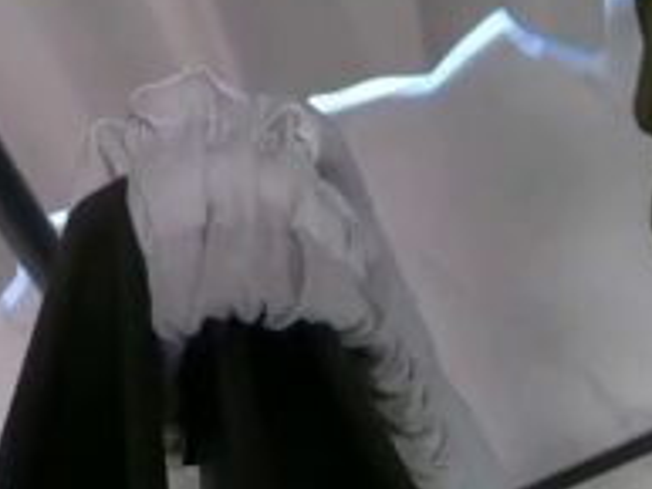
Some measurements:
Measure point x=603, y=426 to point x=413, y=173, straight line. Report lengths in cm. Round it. 39
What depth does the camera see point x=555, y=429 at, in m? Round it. 1.26
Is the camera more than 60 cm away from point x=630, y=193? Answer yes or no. Yes
